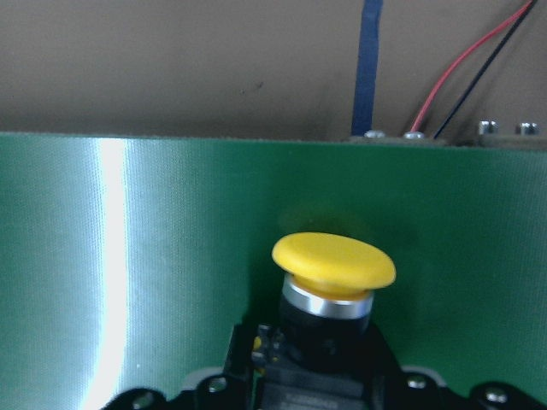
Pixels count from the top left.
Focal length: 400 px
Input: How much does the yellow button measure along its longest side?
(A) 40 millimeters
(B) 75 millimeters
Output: A
